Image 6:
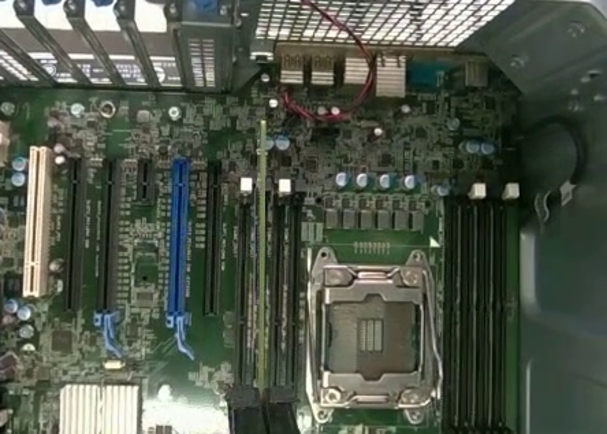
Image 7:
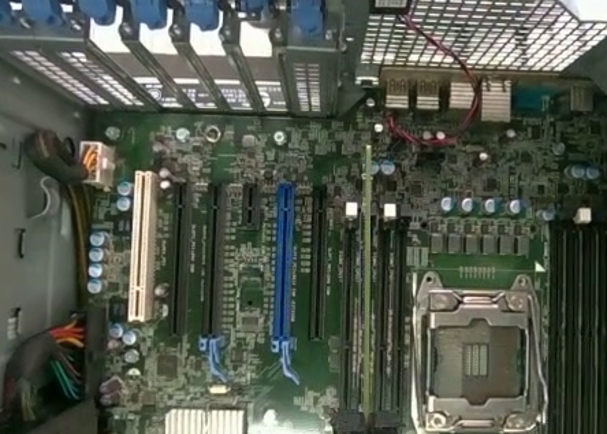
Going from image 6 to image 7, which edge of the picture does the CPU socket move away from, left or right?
Left.
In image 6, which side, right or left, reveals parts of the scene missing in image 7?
Right.
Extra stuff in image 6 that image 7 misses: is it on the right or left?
Right.
